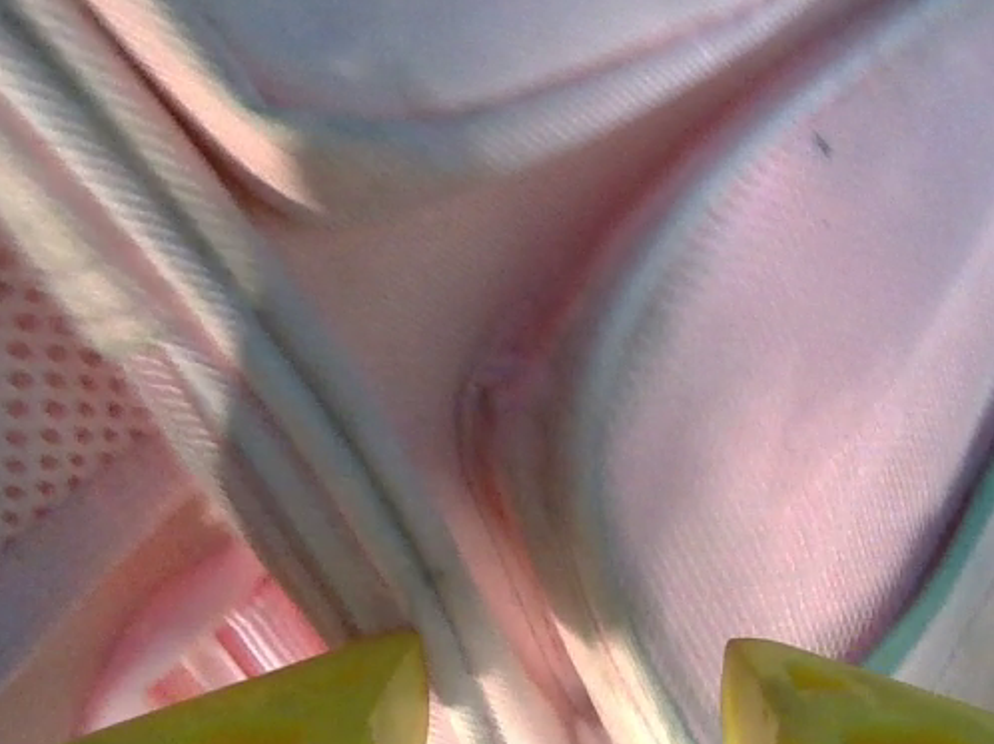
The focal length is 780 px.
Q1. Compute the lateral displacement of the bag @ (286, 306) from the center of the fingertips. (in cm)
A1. left 2.6

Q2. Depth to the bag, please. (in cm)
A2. 6.9

